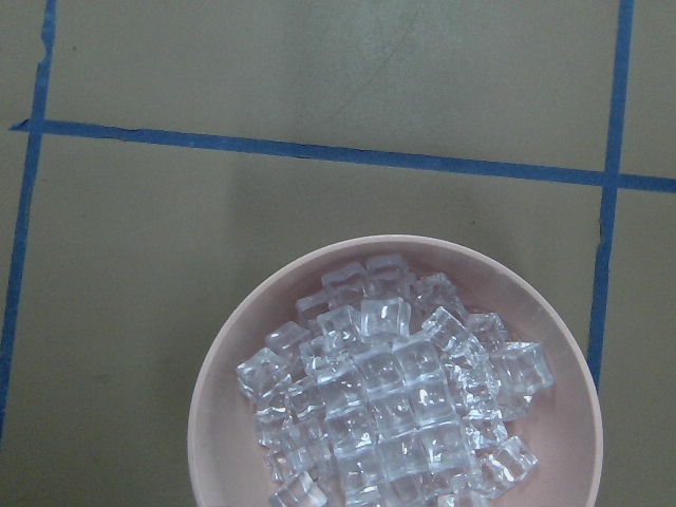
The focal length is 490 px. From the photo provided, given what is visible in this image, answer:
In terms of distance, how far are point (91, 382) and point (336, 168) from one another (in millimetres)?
228

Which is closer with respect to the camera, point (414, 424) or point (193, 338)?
point (414, 424)

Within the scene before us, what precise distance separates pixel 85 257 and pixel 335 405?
206 mm

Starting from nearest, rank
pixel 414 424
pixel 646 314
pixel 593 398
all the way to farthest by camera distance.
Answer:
pixel 593 398 < pixel 414 424 < pixel 646 314

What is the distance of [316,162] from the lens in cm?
34.0

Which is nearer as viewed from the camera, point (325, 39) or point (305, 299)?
point (305, 299)

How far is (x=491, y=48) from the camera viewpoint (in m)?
0.34

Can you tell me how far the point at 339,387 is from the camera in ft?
0.91

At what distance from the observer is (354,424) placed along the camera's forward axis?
27.6 centimetres

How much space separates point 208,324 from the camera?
1.115 ft

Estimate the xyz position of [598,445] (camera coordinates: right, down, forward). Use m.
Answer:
(0.125, 0.093, 0.235)

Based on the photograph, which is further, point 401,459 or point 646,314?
point 646,314

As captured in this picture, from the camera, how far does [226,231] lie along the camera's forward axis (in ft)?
1.12

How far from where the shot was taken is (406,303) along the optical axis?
0.28 meters

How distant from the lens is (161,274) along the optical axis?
1.122 ft

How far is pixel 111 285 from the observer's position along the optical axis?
0.34 m

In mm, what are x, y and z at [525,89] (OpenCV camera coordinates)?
(128, -112, 336)

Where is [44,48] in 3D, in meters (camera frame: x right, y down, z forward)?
(-0.211, -0.146, 0.349)

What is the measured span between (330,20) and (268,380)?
24.7cm

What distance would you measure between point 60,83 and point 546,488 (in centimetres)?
40.7

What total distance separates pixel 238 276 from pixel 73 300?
0.12 metres

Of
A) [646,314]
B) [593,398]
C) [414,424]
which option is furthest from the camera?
[646,314]

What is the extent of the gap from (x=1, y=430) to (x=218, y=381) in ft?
0.67
